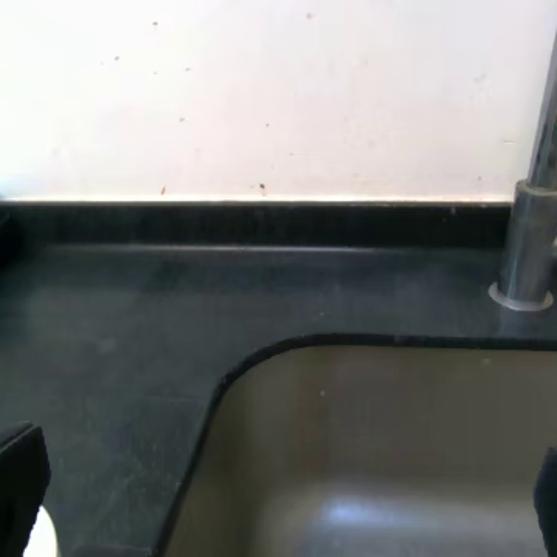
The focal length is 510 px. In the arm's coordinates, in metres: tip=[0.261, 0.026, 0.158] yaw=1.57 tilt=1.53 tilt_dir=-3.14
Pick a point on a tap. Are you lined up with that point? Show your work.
Tap: pixel (554, 140)
Spot straight below the gripper: below the picture
Gap right in the picture ≈ 0.172 m
Gap up in the picture ≈ 0.281 m
Picture right, in the arm's axes = (cos(yaw), sin(yaw)) = (cos(1.57), sin(1.57)) = (0.001, 1.000)
Picture up, in the arm's axes = (-sin(yaw), cos(yaw)) = (-1.000, 0.001)
Move = gap right × picture right + gap up × picture up = 0.172 × (0.001, 1.000) + 0.281 × (-1.000, 0.001) = (-0.281, 0.172) m
New position = tip + move = (0.261, 0.026) + (-0.281, 0.172) = (-0.020, 0.198) m
Distance to move = √((-0.281)² + 0.172²) = 0.329 m
Lined up (within 0.02 m)? 0.329 ≥ 0.02, so no
